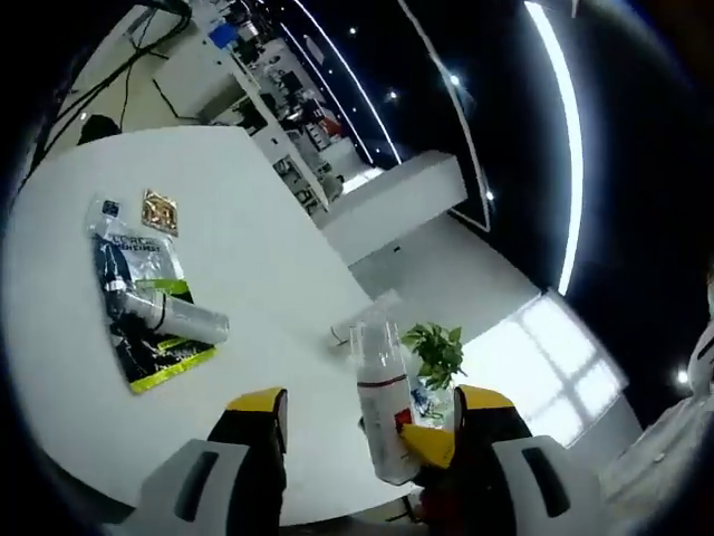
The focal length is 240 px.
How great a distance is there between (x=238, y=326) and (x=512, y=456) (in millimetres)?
303

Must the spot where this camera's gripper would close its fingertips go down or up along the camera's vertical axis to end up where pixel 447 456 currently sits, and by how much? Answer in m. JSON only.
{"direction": "down", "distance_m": 0.057}

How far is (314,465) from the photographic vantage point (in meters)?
0.227

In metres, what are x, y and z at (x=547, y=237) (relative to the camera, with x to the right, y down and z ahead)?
(2.187, -0.553, 2.240)

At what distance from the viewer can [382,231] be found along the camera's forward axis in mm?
3090

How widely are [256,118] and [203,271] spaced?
3358mm

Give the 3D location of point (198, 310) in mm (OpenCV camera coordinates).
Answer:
(-158, 26, 177)

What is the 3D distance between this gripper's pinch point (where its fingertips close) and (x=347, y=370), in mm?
431

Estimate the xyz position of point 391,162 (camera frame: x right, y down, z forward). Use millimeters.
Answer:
(501, -2636, 4704)

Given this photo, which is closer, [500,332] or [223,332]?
[223,332]

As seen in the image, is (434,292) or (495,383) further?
(434,292)

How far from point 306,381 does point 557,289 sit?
3284mm

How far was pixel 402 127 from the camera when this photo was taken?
3759 millimetres

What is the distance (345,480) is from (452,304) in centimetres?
296.7

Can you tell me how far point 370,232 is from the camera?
3056mm

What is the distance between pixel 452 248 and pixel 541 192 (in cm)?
174.0

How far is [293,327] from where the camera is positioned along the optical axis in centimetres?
40.5

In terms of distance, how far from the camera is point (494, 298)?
9.117ft

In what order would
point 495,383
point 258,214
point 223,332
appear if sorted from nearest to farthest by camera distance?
1. point 223,332
2. point 258,214
3. point 495,383

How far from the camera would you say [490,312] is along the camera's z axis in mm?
2704

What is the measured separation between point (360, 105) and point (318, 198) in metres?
3.518

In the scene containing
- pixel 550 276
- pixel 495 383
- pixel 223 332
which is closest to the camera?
pixel 223 332

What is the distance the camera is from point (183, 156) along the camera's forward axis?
0.922 ft

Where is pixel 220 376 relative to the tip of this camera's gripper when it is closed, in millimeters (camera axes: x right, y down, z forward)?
(-148, 46, 69)

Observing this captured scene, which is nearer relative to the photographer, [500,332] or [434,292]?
[500,332]

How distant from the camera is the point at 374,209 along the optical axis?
2.870 meters

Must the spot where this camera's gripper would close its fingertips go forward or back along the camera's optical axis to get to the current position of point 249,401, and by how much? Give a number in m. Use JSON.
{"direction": "back", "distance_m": 0.041}
